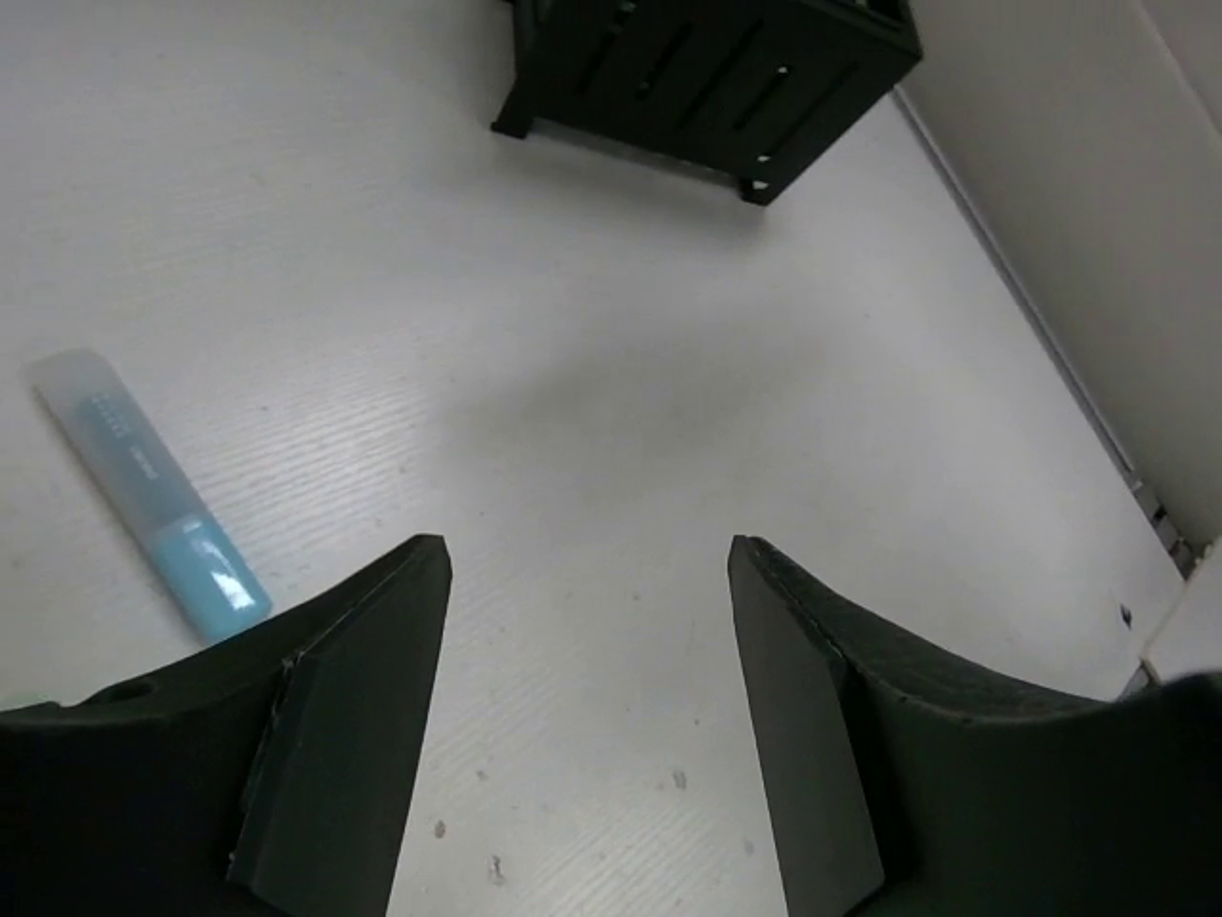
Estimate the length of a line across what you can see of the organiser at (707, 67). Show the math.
True size ~ 19.9 cm
Edge pixels: (503, 103), (875, 103)
Size in pixels = 875 - 503 = 372 px
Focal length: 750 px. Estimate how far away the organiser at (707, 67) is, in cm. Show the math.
Depth = focal length * true size / size in pixels = 750 * 19.9 / 372 = 40.1 cm
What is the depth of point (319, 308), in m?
0.322
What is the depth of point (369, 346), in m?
0.328
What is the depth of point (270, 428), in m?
0.297
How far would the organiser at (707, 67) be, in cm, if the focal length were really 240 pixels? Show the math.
Depth = focal length * true size / size in pixels = 240 * 19.9 / 372 = 12.8 cm
